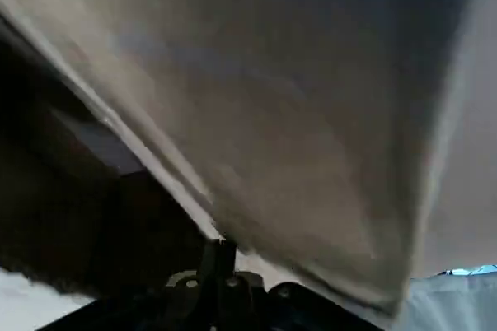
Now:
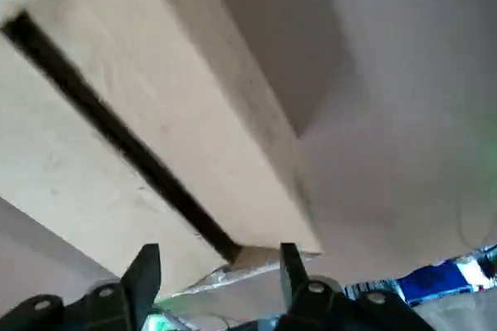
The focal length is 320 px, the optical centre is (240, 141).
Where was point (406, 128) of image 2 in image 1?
out of view
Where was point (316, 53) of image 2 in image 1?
out of view
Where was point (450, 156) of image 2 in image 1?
out of view
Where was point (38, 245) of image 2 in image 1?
out of view
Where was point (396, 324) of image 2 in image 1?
on the gripper
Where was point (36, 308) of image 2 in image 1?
on the gripper
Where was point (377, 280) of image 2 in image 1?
hidden
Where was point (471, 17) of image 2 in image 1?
out of view
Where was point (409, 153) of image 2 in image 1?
out of view
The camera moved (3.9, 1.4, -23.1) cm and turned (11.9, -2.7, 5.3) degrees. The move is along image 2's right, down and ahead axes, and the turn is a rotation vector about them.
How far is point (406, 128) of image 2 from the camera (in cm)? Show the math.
Match in image 1: out of view, so can't triangulate
Depth ~ 50.2 cm
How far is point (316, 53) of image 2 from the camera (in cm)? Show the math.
Match in image 1: out of view, so can't triangulate
Depth ~ 42.6 cm
